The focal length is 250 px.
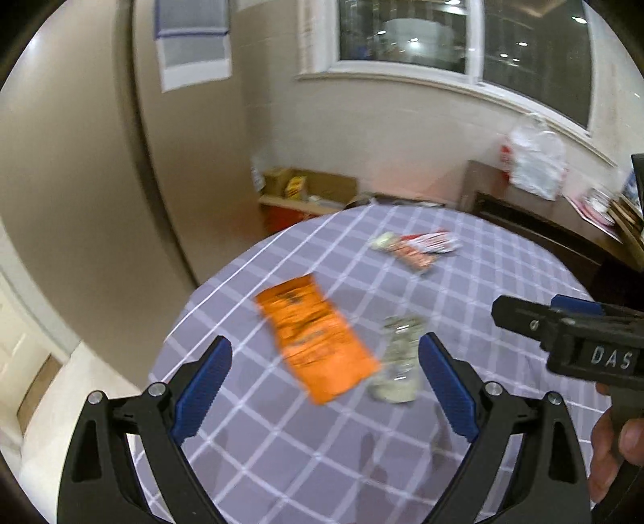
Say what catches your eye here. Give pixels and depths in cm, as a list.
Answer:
- orange wrapper (316, 343): 18.8 cm
- checked bench (503, 282): 24.0 cm
- checked tablecloth (483, 282): 24.0 cm

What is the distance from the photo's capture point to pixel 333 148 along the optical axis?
1.14 metres

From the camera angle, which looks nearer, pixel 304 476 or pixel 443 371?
pixel 443 371

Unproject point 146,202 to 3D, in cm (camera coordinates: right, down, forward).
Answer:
(-51.0, -19.3, 56.1)

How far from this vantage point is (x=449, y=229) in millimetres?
317

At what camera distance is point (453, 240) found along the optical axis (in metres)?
0.27

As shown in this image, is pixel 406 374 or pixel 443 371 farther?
pixel 406 374

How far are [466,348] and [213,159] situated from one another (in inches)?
34.81

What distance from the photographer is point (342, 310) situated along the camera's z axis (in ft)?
0.72

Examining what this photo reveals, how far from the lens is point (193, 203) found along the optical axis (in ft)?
2.40

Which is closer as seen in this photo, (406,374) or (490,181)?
(406,374)

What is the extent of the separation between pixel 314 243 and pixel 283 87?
1.16 m

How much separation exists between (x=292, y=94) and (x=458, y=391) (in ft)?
4.40

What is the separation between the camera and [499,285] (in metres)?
0.24

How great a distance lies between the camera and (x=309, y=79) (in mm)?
935

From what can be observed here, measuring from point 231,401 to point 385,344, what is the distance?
0.13 m

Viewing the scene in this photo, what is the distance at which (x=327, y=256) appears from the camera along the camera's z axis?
0.904 ft

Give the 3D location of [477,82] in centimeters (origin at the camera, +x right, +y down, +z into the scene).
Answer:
(66.5, -80.8, 68.7)
